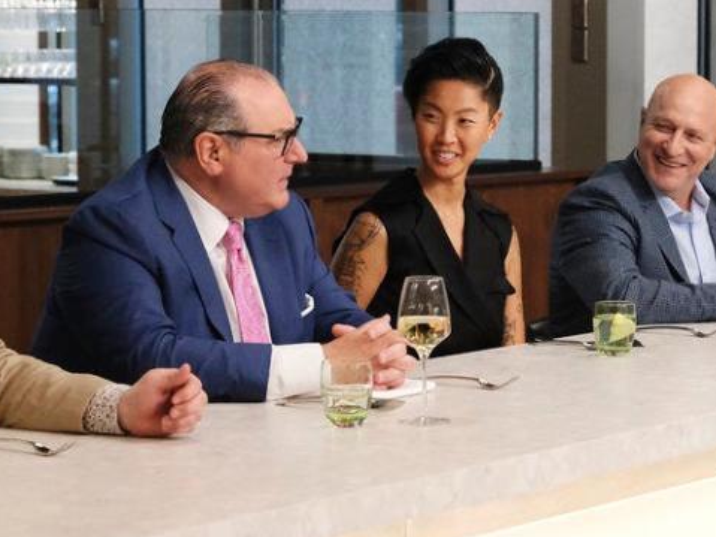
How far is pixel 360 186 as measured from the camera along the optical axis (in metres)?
7.90

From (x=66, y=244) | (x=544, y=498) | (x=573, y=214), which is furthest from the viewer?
(x=573, y=214)

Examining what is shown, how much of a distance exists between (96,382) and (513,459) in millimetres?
670

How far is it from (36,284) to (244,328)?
2846 mm

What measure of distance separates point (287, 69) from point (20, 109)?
107 cm

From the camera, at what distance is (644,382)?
3416 millimetres

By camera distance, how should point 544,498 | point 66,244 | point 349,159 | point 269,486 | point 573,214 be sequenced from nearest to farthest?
point 269,486
point 544,498
point 66,244
point 573,214
point 349,159

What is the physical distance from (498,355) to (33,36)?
4.60m

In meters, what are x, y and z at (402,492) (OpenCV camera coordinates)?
(0.06, 0.28, 2.60)

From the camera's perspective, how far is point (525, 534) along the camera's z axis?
3.00 metres

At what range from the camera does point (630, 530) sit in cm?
308

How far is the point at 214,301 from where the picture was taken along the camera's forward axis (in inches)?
147

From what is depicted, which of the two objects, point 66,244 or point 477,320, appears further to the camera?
point 477,320

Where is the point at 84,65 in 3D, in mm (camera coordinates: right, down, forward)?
(-1008, -750, 7608)

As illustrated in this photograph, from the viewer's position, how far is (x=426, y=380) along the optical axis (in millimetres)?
3299

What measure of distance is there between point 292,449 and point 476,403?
1.56 ft

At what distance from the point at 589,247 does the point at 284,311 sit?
0.91m

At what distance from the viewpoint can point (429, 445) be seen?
2846 mm

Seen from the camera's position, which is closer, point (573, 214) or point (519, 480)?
point (519, 480)

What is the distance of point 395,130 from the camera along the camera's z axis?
28.0 feet

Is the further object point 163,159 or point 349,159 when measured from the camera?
point 349,159

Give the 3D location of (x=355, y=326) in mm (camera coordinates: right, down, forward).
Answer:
(-6, 117, 4151)

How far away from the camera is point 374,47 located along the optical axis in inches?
334
